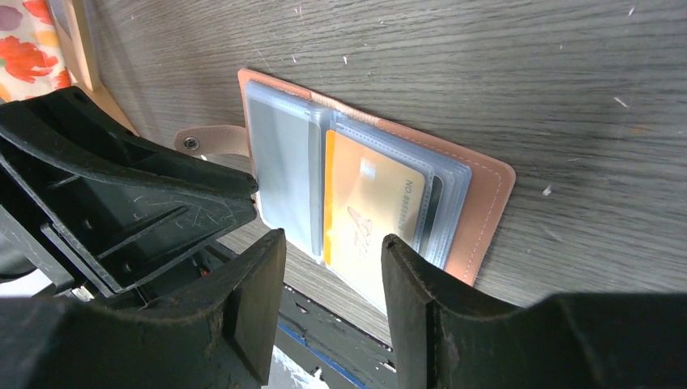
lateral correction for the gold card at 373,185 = Right
